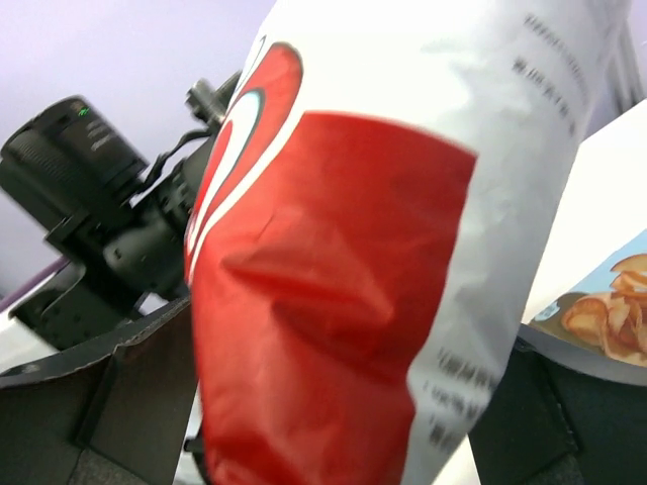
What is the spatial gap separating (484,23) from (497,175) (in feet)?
0.085

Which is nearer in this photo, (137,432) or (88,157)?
(137,432)

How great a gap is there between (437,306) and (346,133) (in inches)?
1.28

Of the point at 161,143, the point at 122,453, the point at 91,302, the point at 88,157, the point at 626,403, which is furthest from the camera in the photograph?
the point at 161,143

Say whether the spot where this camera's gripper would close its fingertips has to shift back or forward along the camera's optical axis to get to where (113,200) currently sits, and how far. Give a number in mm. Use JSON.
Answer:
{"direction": "forward", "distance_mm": 72}

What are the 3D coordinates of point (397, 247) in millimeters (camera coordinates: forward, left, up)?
(64, -11, 0)

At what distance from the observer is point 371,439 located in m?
0.062

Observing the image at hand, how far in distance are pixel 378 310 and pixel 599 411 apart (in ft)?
0.129

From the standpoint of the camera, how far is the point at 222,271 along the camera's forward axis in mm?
68

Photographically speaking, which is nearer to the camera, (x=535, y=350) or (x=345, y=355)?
(x=345, y=355)

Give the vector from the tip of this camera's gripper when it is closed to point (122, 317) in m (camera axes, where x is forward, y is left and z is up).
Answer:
(0.099, 0.128, -0.025)

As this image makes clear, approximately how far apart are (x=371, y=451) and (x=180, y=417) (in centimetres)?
8.1

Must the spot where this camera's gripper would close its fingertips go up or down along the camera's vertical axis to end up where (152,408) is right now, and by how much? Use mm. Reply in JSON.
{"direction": "down", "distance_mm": 23}

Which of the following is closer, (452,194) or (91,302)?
(452,194)

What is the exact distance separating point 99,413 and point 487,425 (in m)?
0.095

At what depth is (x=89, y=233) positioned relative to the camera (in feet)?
0.759

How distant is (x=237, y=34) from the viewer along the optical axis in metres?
0.530

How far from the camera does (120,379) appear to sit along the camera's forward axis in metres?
0.086

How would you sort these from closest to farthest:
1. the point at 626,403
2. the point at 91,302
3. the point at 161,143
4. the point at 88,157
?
1. the point at 626,403
2. the point at 88,157
3. the point at 91,302
4. the point at 161,143

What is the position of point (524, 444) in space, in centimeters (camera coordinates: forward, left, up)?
(8.7, -4.4, -4.4)

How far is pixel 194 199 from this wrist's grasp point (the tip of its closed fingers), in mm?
111

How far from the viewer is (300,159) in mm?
68

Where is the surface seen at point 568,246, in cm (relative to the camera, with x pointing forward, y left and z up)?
(49.6, -30.5, 0.1)

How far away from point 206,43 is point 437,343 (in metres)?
0.571

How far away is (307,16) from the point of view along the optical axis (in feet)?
0.246

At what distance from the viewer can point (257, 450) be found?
0.204ft

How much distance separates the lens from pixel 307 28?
7.4 centimetres
